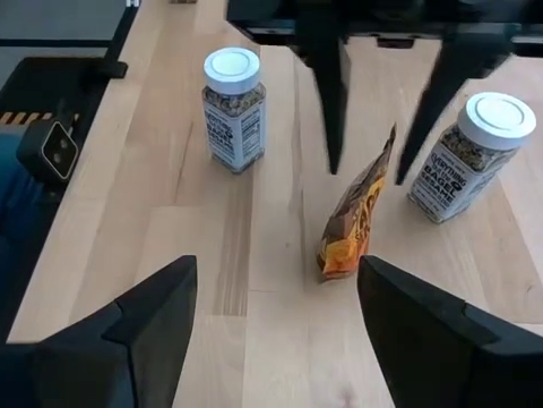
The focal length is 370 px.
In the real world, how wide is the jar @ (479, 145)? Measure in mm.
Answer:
49 mm
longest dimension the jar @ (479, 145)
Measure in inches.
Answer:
4.3 in
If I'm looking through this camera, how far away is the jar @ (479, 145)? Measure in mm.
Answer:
252 mm
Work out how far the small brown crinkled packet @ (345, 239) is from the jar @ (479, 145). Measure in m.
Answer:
0.117 m
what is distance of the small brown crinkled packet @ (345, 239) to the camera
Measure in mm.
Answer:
239 mm
